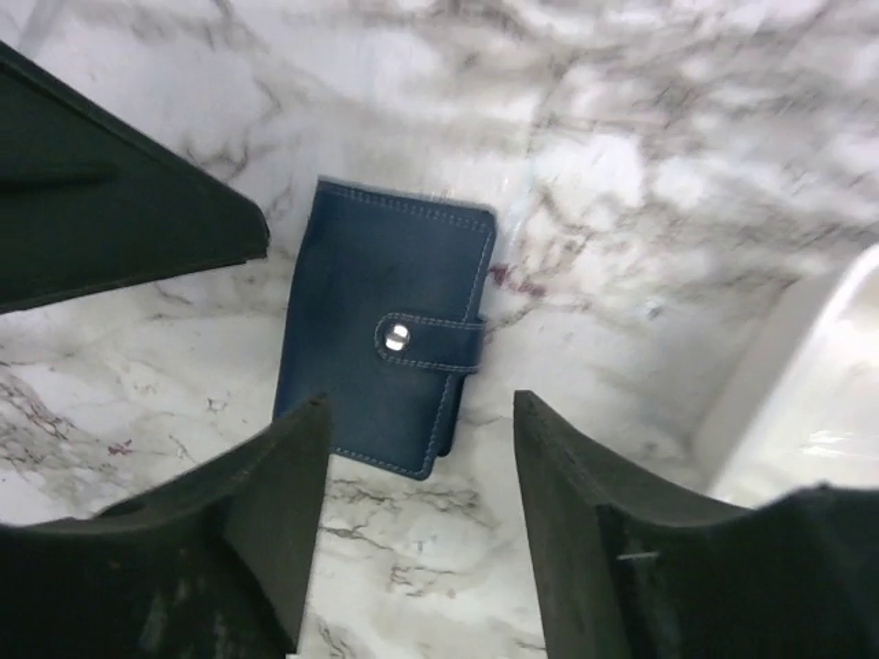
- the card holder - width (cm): 8
